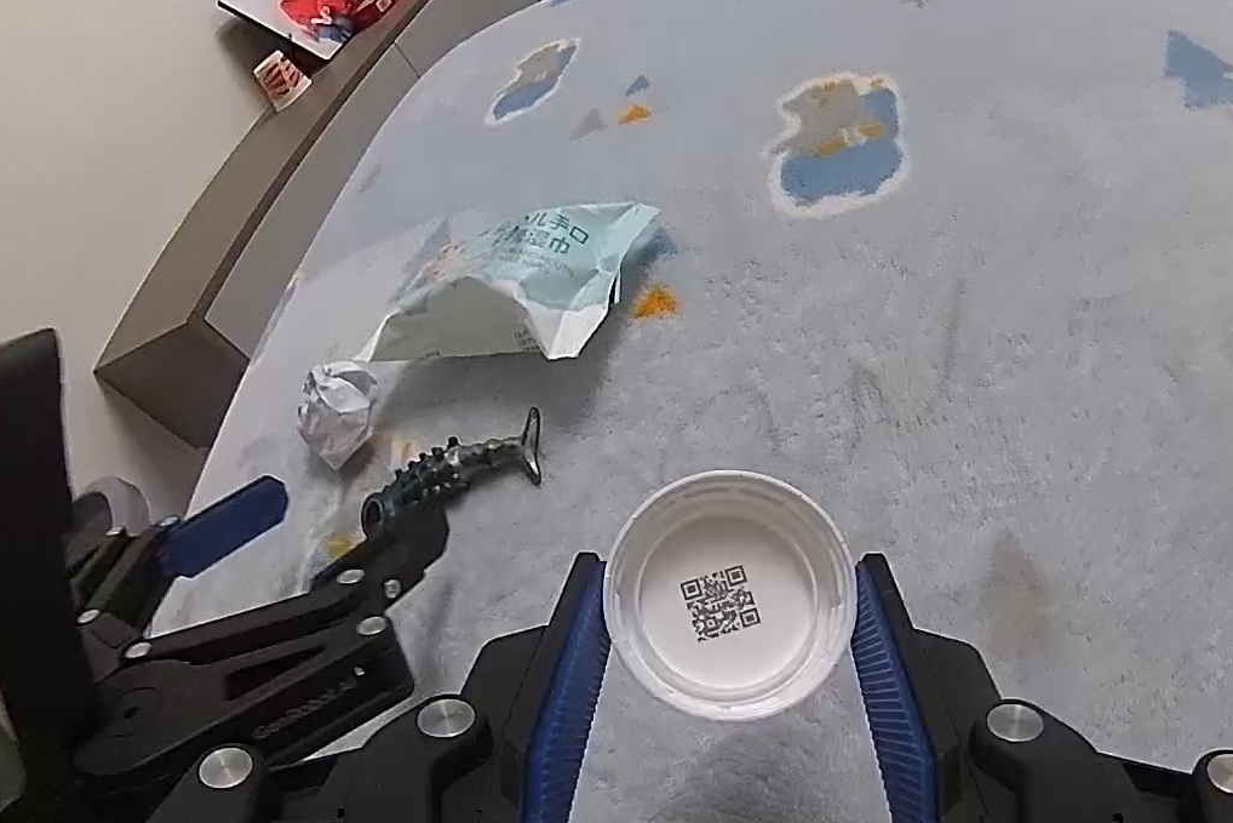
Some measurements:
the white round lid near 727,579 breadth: 4.0 cm
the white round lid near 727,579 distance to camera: 11.9 cm
